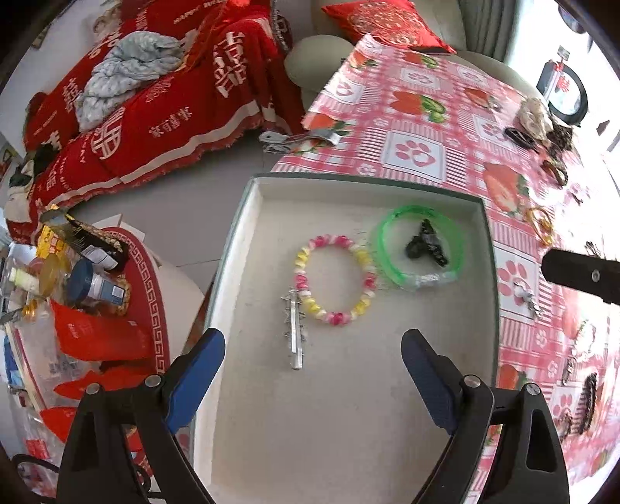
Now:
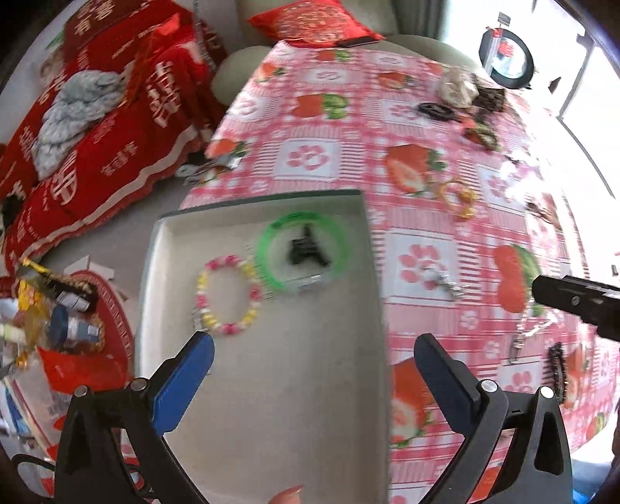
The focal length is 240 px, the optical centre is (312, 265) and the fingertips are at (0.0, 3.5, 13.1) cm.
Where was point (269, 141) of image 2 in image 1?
[372, 127]
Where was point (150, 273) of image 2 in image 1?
[235, 235]
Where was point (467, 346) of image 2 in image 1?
[537, 362]
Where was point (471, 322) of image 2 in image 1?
[542, 341]
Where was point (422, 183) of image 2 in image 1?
[515, 205]
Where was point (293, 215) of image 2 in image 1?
[412, 207]
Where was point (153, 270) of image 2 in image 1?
[239, 233]
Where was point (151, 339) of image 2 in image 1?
[225, 317]
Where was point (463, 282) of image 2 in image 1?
[540, 303]
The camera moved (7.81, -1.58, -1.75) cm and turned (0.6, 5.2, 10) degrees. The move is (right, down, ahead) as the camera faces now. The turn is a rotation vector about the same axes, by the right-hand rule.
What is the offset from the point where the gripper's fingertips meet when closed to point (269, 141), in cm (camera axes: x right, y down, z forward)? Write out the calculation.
Match in image 1: (372, 127)
Lens distortion: too large to triangulate
Depth by eye ≈ 28.3 cm
Right of the camera ≈ -5.8 cm
Down from the camera ≈ -16.4 cm
From the fingertips = (right, down, depth) − fingertips = (-5.8, -16.4, 28.3) − (0.0, 3.5, 13.1) = (-5.8, -19.9, 15.2) cm
Between the fingers? no
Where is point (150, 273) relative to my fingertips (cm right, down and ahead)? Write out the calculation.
Match in image 1: (235, 235)
Lens distortion: too large to triangulate
Depth by eye ≈ 19.4 cm
Right of the camera ≈ -15.7 cm
Down from the camera ≈ 0.8 cm
From the fingertips = (right, down, depth) − fingertips = (-15.7, 0.8, 19.4) − (0.0, 3.5, 13.1) = (-15.7, -2.7, 6.3) cm
Between the fingers? no
